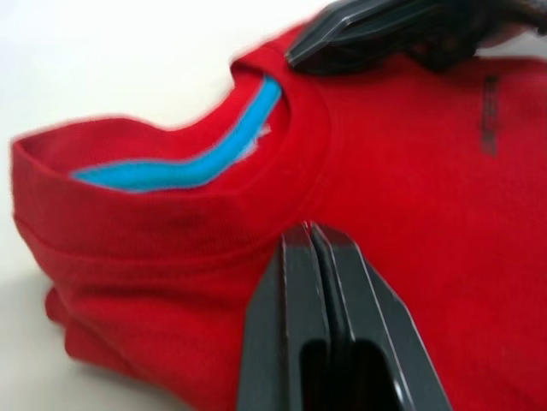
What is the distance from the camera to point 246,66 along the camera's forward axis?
163 millimetres

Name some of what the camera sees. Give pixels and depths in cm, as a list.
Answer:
- blue neckband (195, 172): 11.9 cm

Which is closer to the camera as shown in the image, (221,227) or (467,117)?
(221,227)

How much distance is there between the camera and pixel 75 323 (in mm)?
89

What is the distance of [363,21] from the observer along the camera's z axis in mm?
148

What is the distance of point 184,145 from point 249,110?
3.2cm

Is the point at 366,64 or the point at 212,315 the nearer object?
the point at 212,315

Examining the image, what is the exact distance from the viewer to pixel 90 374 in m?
0.086

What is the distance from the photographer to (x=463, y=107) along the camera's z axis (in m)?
0.158

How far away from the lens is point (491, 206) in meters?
0.118

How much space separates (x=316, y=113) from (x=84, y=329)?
115 mm

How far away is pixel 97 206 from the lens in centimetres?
9.0

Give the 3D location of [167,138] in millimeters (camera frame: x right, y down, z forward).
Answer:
(-42, -26, 133)

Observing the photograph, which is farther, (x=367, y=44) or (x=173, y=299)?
(x=367, y=44)

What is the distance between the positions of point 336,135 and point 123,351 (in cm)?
10.7

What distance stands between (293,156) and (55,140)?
7.9cm

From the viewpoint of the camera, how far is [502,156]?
0.137 meters

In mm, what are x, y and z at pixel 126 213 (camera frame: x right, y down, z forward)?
(-40, 2, 90)
